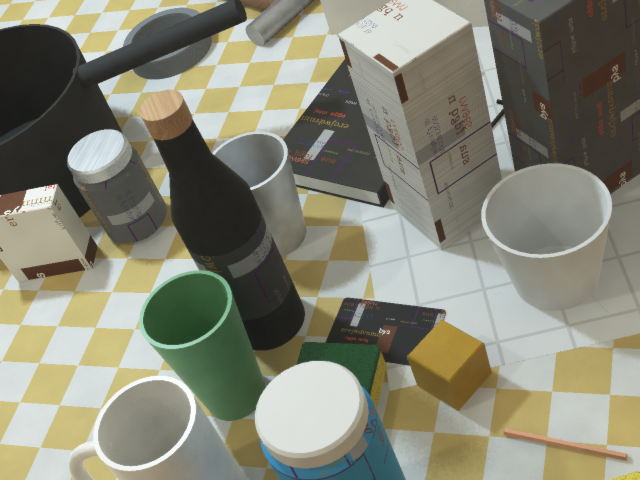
* **the box seen at 43,235 rearward offset from the block seen at 450,364:** 0.19 meters.
* **viewer distance to the surface at 543,251:** 0.77 meters.
* **distance between the cup seen at 211,356 and the jar seen at 323,427:** 0.16 meters.
* **closest to lens, the cup seen at 211,356 or the jar seen at 323,427:** The jar.
* **z offset the surface at 334,23 from the surface at 492,31:** 0.32 meters.
* **the surface at 326,341 depth estimate:** 0.77 meters.
* **depth reading for the surface at 437,349:** 0.69 meters.
